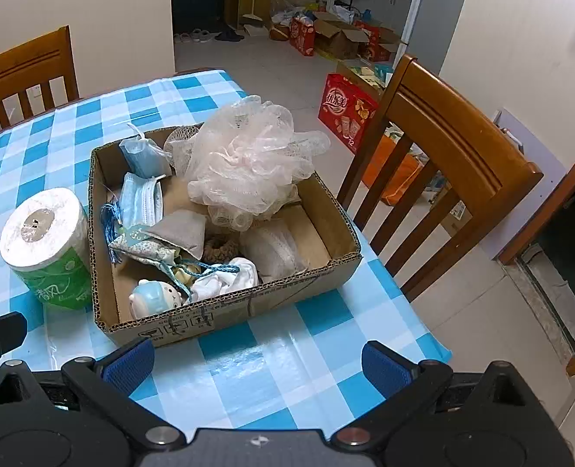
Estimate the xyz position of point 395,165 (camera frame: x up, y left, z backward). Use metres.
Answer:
(0.163, -0.256, -0.725)

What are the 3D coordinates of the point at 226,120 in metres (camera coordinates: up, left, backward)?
(0.121, 0.062, -0.325)

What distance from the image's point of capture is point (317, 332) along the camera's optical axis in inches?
13.09

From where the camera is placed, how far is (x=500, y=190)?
0.46 meters

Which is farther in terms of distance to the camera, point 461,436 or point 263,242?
point 263,242

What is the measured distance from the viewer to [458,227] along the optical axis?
5.009ft

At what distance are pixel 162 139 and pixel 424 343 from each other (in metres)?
0.42

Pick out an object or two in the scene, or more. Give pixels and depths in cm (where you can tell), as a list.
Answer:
- brown hair scrunchie (221, 247): 32.7 cm
- pale pink mesh bath pouf (249, 160)
- grey fabric pouch (183, 230): 32.1 cm
- shallow cardboard box (227, 311): 28.7 cm

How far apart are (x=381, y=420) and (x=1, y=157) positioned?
73.6 centimetres

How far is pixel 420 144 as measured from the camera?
63.5 centimetres

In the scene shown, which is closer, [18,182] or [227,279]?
[227,279]

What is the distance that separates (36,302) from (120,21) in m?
2.04

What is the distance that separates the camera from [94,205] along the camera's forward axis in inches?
12.11

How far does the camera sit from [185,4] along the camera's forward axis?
2958 millimetres

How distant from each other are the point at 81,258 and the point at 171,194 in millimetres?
164

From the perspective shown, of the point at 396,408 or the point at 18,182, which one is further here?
the point at 18,182

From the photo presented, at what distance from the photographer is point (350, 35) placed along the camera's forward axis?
271.8 centimetres

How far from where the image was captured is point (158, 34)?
172.8cm
